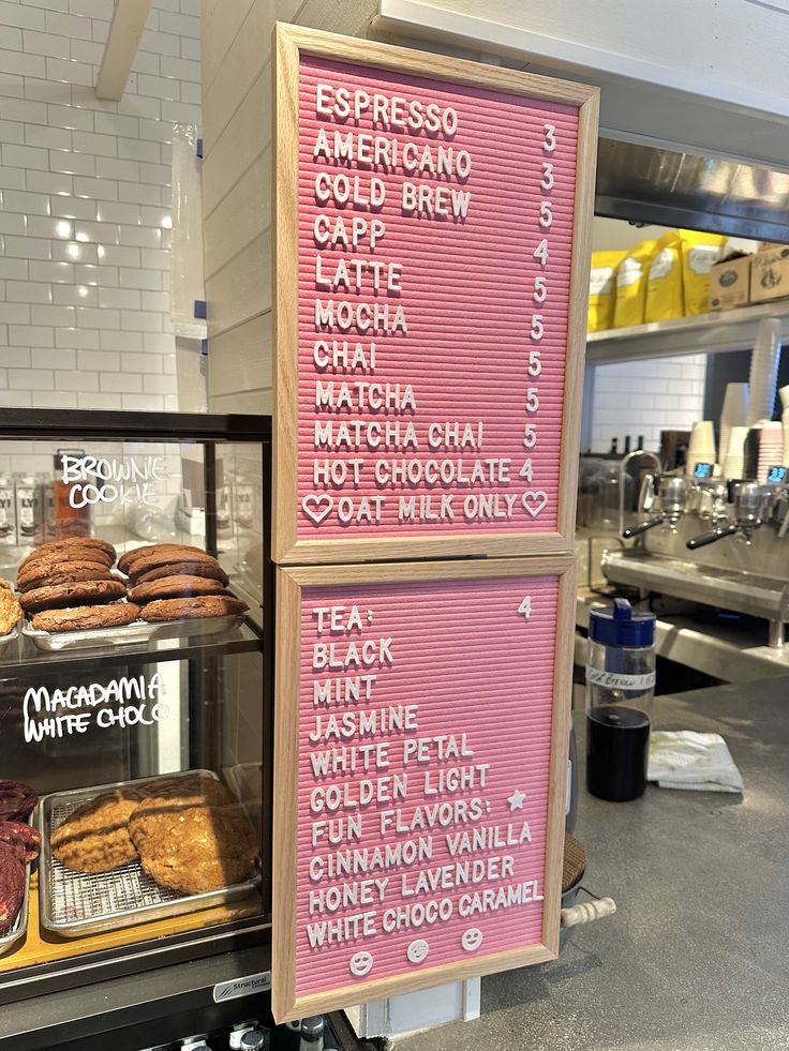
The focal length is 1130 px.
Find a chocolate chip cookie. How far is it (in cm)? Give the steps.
Pixel: (87, 617)
Edge pixels: (32, 622), (138, 612)
Size in the image = sqrt((138 - 32)^2 + (622 - 612)^2) = 106 px
Real size ≈ 10.6 cm
Distance from the camera = focal length * real size / size in the image = 1130 * 10.6 / 106 = 113.0 cm
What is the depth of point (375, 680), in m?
1.074
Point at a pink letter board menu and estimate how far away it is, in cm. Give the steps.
Pixel: (425, 301)
Edge pixels: (425, 57), (429, 554)
Size in the image = sqrt((429 - 425)^2 + (554 - 57)^2) = 497 px
Real size ≈ 46.5 cm
Distance from the camera = focal length * real size / size in the image = 1130 * 46.5 / 497 = 105.7 cm
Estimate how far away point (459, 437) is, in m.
1.080
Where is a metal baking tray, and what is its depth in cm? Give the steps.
Pixel: (114, 886)
Edge pixels: (39, 862), (242, 897)
Size in the image = sqrt((242 - 39)^2 + (897 - 862)^2) = 206 px
Real size ≈ 21.0 cm
Distance from the camera = focal length * real size / size in the image = 1130 * 21.0 / 206 = 115.2 cm
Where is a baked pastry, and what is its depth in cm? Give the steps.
Pixel: (194, 839)
Edge pixels: (130, 820), (256, 857)
Size in the image = sqrt((256 - 130)^2 + (857 - 820)^2) = 131 px
Real size ≈ 13.9 cm
Distance from the camera = focal length * real size / size in the image = 1130 * 13.9 / 131 = 119.9 cm
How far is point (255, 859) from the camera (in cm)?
117.5
